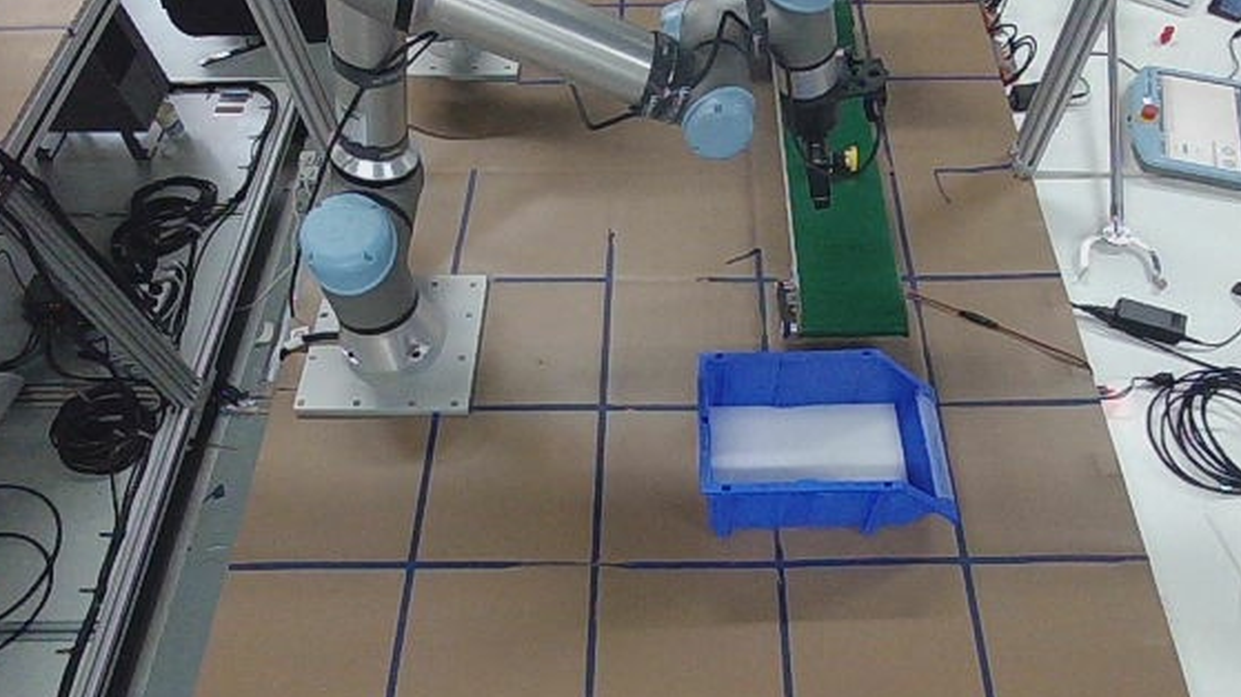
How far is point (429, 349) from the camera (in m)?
1.20
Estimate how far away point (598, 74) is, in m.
0.81
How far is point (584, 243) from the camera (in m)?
1.34
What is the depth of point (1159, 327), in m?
1.31
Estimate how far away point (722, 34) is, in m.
0.88
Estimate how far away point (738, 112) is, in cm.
83.5
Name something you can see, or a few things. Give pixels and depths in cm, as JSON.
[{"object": "black power adapter", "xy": [1171, 325], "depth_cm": 131.8}, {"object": "teach pendant tablet", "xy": [1202, 127], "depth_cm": 152.6}, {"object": "grey claw stand", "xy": [1117, 234], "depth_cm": 141.8}, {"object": "white foam pad right bin", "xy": [769, 442], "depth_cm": 111.6}, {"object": "aluminium rack frame", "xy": [127, 243], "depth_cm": 217.0}, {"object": "coiled black cable", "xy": [1231, 429], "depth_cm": 123.7}]
